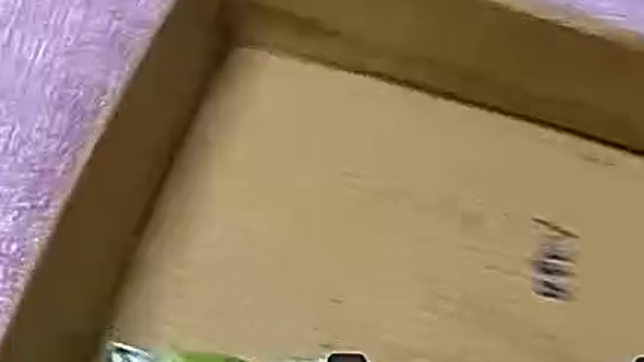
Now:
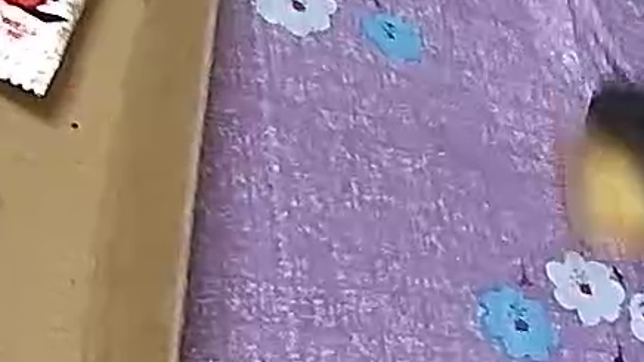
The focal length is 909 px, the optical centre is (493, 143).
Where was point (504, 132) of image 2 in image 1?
out of view
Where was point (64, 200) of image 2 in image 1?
out of view
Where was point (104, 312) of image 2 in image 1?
out of view
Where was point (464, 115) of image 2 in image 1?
out of view
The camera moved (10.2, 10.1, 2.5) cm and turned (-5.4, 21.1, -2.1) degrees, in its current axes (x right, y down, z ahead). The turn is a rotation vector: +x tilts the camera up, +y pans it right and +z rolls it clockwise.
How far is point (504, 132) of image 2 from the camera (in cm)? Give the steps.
Match in image 1: out of view, so can't triangulate
Depth by eye ≈ 27.7 cm
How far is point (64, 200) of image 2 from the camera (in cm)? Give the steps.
Match in image 1: out of view, so can't triangulate
Depth by eye ≈ 18.0 cm
